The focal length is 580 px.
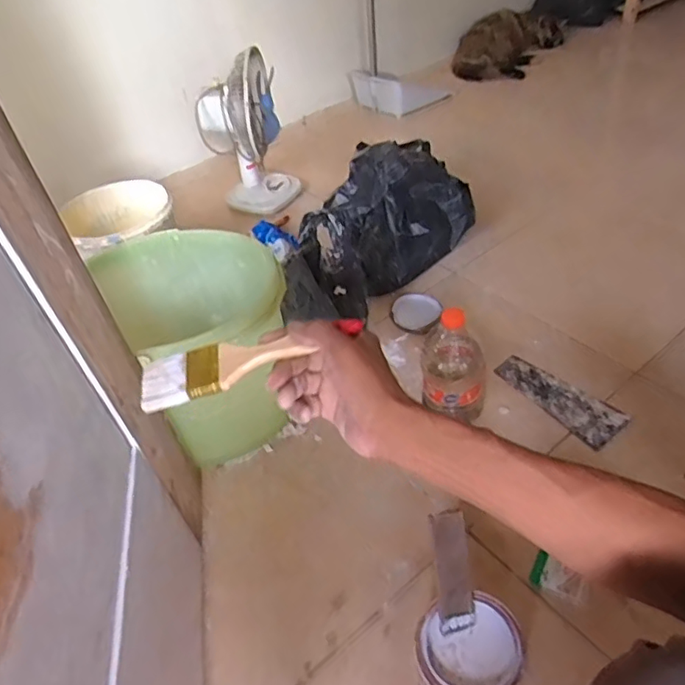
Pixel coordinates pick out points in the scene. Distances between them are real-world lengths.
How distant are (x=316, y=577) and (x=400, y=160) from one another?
2.605ft

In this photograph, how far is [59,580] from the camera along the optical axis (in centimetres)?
40.8

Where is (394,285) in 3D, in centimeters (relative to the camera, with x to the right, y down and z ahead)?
(10.4, -11.2, 113.7)

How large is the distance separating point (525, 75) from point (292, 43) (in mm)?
799

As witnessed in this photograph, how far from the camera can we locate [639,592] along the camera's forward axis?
378 millimetres

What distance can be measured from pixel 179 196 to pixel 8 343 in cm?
120.2

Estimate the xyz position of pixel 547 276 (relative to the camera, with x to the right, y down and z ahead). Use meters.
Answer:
(0.484, -0.155, 1.343)

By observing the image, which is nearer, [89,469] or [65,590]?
[65,590]

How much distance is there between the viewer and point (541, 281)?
1.361 meters

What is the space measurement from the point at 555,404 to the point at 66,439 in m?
0.688

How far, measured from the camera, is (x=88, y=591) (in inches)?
17.56

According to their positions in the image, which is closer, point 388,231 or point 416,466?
point 416,466

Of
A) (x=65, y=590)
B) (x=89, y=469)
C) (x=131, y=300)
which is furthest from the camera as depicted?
(x=131, y=300)

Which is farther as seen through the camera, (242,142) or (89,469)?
(242,142)

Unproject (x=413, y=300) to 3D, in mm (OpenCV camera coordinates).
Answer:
(133, -77, 1073)

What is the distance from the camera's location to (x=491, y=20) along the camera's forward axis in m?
2.108

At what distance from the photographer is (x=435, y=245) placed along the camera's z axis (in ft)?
3.946

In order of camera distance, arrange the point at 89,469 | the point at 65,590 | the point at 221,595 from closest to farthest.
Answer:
the point at 65,590
the point at 89,469
the point at 221,595

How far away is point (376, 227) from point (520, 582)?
71.6 cm

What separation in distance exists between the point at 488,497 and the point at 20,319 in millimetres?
369

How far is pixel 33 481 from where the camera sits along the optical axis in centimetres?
41.1

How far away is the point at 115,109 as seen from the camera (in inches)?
66.01

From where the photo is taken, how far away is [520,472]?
39.5 centimetres
